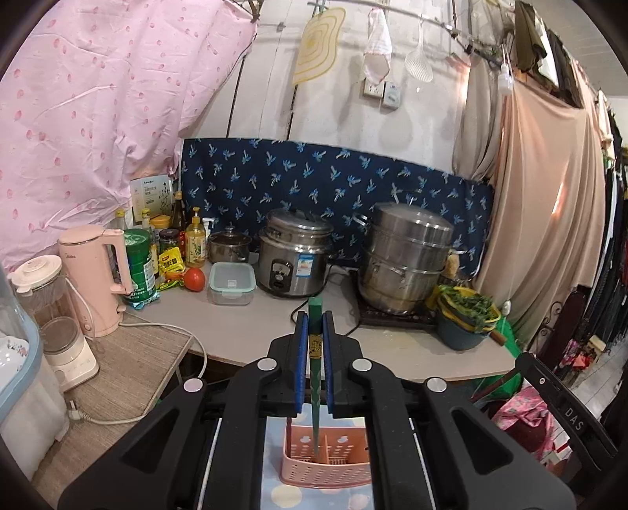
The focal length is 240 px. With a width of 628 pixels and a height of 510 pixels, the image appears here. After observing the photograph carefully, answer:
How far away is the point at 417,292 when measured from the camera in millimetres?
679

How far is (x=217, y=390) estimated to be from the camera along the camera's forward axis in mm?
68

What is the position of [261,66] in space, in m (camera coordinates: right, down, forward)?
(-0.249, -0.869, 0.847)

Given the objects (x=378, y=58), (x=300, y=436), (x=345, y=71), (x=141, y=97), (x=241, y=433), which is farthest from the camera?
(x=345, y=71)

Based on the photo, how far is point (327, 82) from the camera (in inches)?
34.73

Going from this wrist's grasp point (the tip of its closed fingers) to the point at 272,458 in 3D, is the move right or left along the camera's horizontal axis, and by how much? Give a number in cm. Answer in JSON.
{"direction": "left", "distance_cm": 7.6}

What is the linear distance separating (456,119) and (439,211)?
51.6 cm

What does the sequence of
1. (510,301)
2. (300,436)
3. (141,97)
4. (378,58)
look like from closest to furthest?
(300,436), (141,97), (378,58), (510,301)

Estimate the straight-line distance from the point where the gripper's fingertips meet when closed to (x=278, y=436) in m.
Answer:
0.406

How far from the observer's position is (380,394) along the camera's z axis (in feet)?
0.200

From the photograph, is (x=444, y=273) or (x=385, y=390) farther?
(x=444, y=273)

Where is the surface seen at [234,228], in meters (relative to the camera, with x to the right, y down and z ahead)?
(-0.334, -0.107, 0.956)

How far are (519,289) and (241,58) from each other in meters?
1.806

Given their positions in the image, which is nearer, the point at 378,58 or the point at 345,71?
the point at 378,58

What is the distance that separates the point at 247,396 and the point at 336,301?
0.796 metres

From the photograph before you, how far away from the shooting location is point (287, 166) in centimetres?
91.5

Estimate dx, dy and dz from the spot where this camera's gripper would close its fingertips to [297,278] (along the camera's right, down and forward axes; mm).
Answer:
(-54, 41, 627)

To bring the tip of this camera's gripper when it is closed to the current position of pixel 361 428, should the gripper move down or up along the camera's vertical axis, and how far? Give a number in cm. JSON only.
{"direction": "down", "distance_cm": 22.1}

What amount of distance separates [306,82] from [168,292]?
1.015 metres

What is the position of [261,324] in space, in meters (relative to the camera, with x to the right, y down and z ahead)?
(-0.149, 0.197, 0.647)

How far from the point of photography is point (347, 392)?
68 mm

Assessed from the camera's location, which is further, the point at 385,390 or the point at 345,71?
the point at 345,71

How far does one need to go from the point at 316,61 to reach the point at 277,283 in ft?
2.605

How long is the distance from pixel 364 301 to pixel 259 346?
1.227ft

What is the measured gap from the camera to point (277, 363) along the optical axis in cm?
7.7

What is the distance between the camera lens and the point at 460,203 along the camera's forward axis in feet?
3.017

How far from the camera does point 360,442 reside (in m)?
0.294
